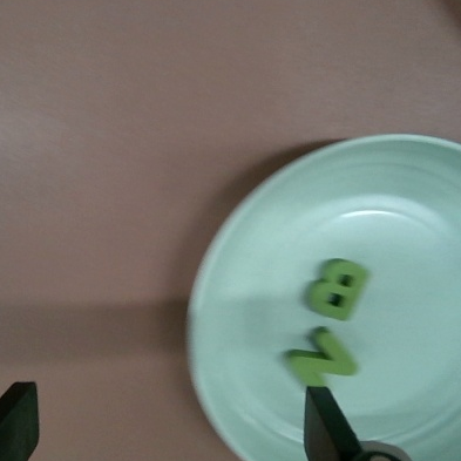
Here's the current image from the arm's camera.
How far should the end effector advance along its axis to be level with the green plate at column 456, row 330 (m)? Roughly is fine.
roughly 0.09 m
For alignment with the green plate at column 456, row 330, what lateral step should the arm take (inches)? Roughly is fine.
right: 6 in
